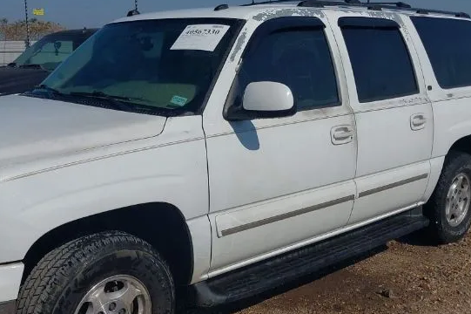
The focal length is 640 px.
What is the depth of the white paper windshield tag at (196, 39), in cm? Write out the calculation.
Endpoints: (170, 49), (229, 26)
Actual size: about 37.6 cm
Size in pixels = sqrt((229 - 170)^2 + (49 - 26)^2) = 63 px
Depth = focal length * actual size / size in pixels = 640 * 37.6 / 63 = 382.0 cm
